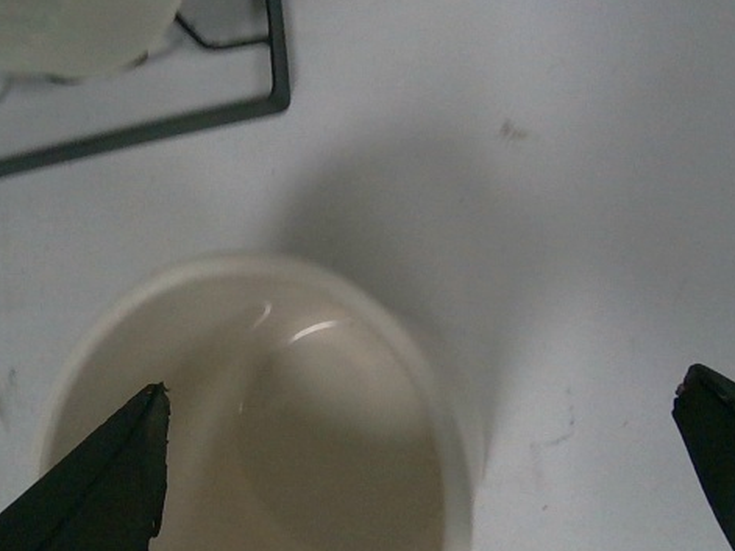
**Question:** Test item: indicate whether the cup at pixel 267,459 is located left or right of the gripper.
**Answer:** Left, judging by the image.

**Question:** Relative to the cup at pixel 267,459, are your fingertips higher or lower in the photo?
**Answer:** The fingertips are higher in the photo.

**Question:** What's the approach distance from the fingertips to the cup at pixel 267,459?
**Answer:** 68mm along the approach axis.

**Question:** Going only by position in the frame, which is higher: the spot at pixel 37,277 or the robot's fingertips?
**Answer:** The spot at pixel 37,277 is higher in the frame.

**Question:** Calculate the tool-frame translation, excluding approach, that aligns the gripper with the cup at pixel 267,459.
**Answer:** You'd move 34mm to the left and 95mm down.

